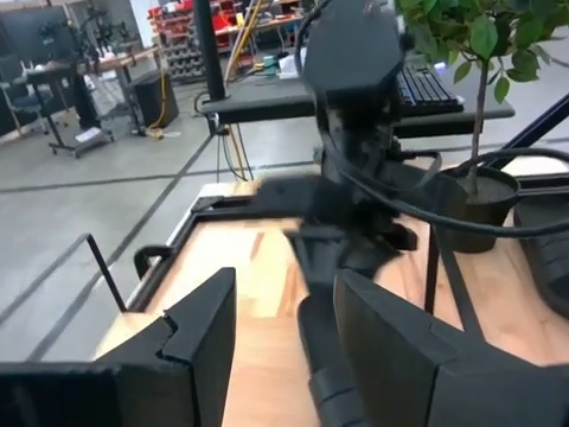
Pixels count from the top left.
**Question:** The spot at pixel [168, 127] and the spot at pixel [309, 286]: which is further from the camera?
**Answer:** the spot at pixel [168, 127]

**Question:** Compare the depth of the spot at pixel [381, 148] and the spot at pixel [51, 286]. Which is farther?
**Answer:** the spot at pixel [51, 286]

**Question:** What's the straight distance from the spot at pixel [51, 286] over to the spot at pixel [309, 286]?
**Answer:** 2.321 metres

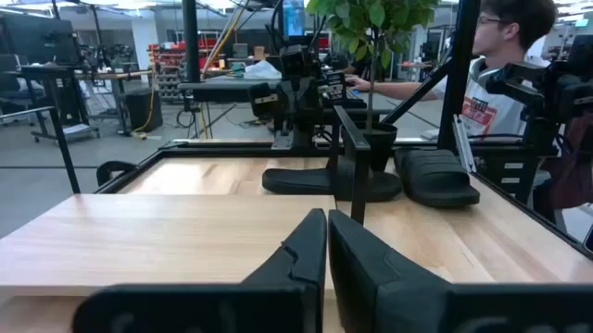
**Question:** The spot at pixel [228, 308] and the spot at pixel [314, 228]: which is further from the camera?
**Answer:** the spot at pixel [314, 228]

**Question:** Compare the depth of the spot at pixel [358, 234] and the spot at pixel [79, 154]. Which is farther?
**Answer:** the spot at pixel [79, 154]

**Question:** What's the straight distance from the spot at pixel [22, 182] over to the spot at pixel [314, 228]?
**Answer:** 3.039 metres

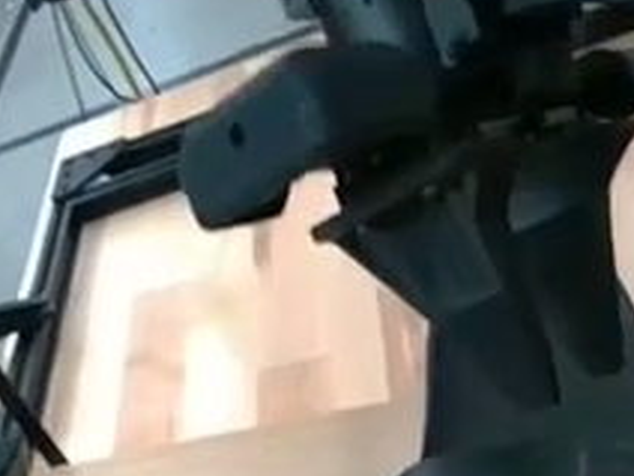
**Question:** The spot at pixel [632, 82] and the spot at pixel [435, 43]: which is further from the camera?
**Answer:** the spot at pixel [632, 82]

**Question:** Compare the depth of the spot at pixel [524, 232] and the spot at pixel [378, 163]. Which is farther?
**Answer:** the spot at pixel [524, 232]

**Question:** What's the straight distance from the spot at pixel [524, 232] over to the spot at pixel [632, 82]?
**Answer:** 0.062 metres

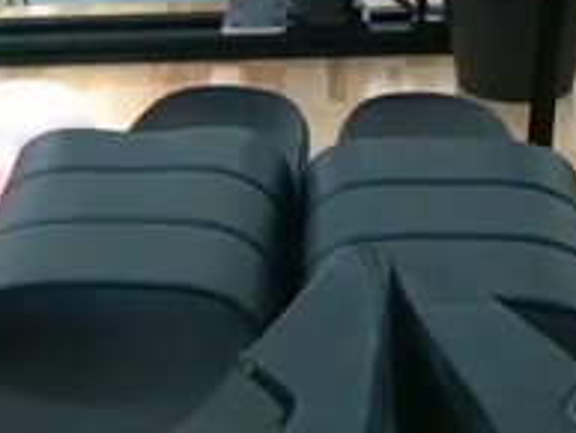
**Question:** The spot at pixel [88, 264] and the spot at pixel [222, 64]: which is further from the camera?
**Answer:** the spot at pixel [222, 64]

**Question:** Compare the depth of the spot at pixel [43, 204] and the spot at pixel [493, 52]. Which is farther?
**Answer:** the spot at pixel [493, 52]

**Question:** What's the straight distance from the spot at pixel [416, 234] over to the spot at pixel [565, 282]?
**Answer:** 0.041 metres

